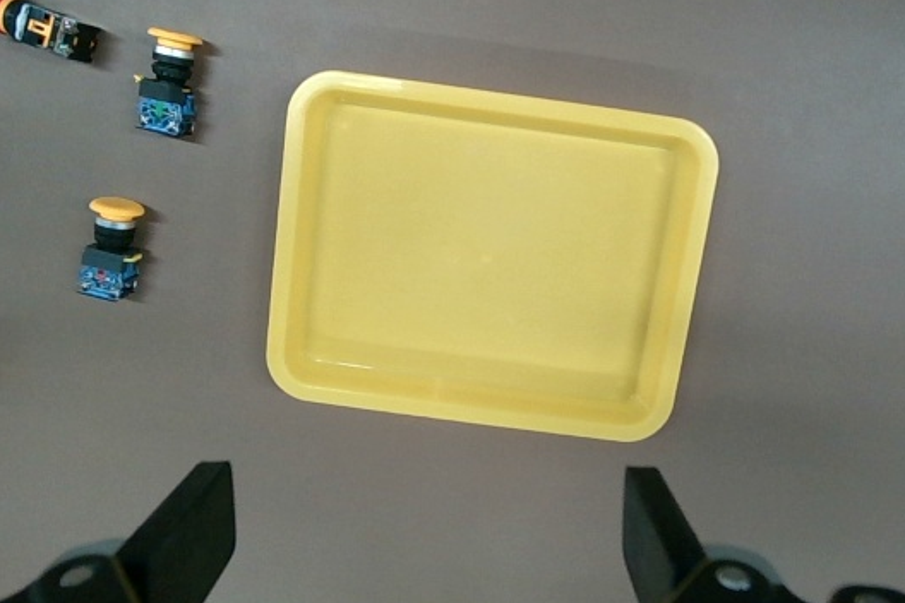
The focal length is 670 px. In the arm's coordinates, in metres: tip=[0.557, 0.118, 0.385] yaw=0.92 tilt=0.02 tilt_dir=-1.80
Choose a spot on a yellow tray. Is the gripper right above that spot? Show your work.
Yellow tray: at (489, 250)
Going straight down, the gripper lands at: (471, 255)
Offset right in the picture ≈ 0.014 m
Offset up in the picture ≈ 0.003 m
Picture right, in the arm's axes = (cos(yaw), sin(yaw)) = (cos(0.92), sin(0.92)) = (0.606, 0.796)
Picture up, in the arm's axes = (-sin(yaw), cos(yaw)) = (-0.796, 0.606)
Move = offset right · picture right + offset up · picture up = 0.014 · (0.606, 0.796) + 0.003 · (-0.796, 0.606) = (0.006, 0.013) m
Target = tip + move = (0.557, 0.118) + (0.006, 0.013) = (0.563, 0.131) m
Length of the move = √(0.006² + 0.013²) = 0.014 m
Lined up (within 0.02 m)? 0.014 < 0.02, so yes
